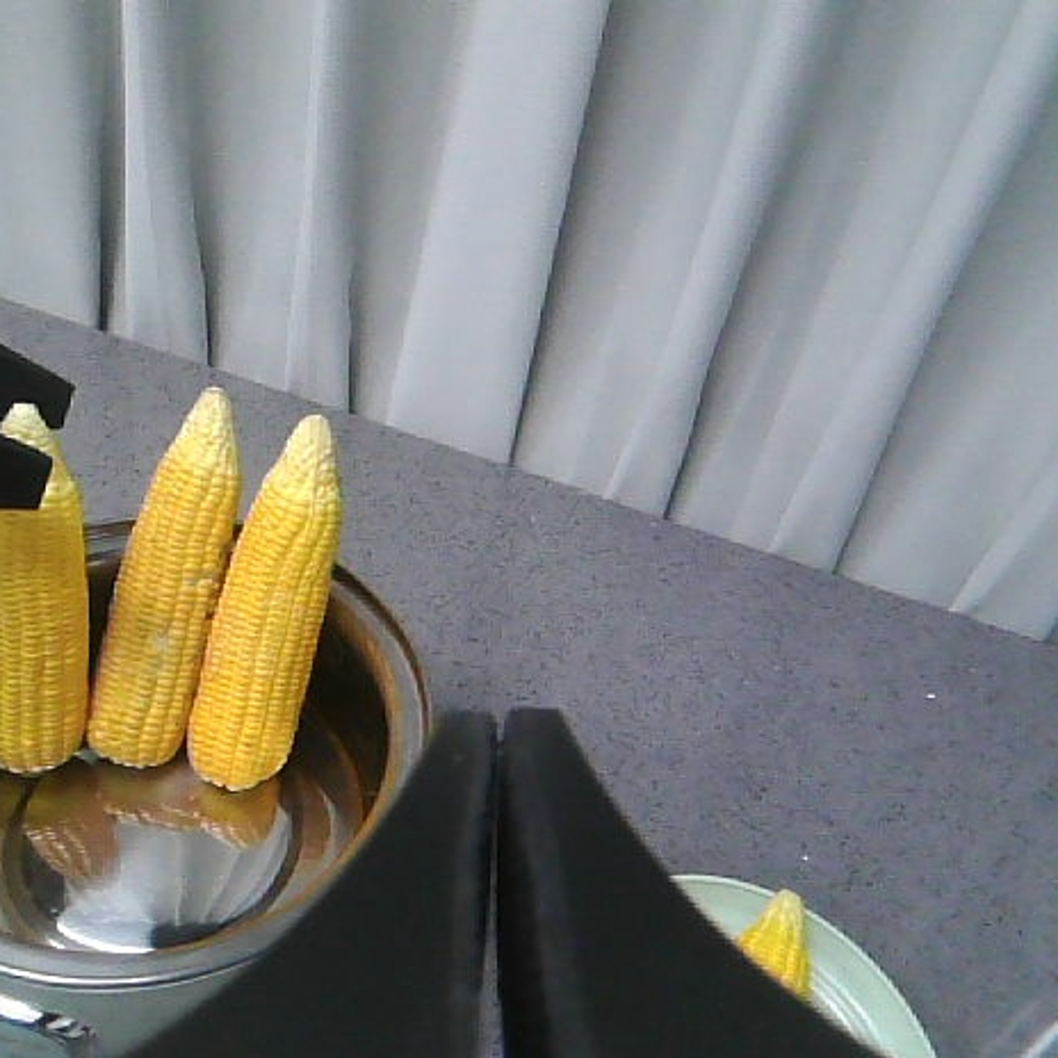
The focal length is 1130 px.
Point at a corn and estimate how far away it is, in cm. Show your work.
Location: (172, 571)
Endpoints: (125, 762), (217, 388)
Span in the image = √((217 − 125)² + (762 − 388)²) = 385 px
Real span ≈ 17.7 cm
Distance = focal length × real span ÷ span in the image = 1130 × 17.7 ÷ 385 = 52.0 cm
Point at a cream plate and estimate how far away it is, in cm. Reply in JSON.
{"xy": [856, 993], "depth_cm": 54.5}
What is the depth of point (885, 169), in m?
0.647
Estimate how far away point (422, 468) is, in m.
0.818
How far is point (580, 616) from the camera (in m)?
0.731
